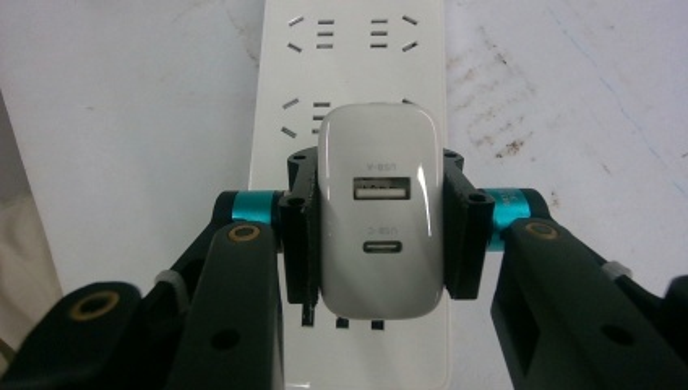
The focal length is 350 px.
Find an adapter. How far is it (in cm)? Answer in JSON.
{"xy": [378, 140], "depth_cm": 9.7}
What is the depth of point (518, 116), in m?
0.183
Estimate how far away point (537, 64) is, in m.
0.187
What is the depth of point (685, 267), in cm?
16.4
